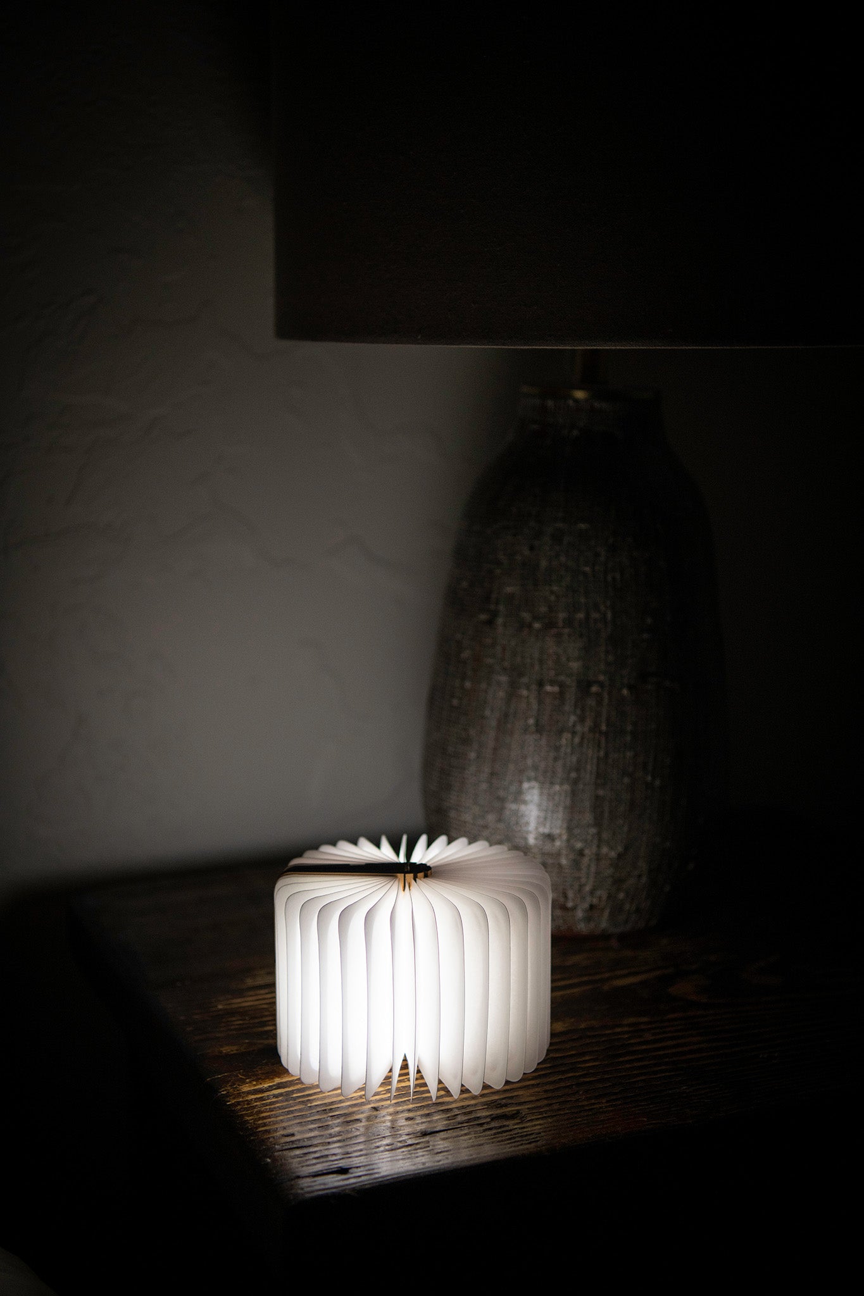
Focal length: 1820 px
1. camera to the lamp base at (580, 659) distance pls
Estimated at 127.1 centimeters.
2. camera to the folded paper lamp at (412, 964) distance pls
Estimated at 108.8 centimeters.
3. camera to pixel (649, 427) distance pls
Estimated at 130.6 centimeters.
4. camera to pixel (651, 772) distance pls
Estimated at 128.3 centimeters.
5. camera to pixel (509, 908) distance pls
Estimated at 110.4 centimeters.
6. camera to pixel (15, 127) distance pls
Estimated at 132.8 centimeters.
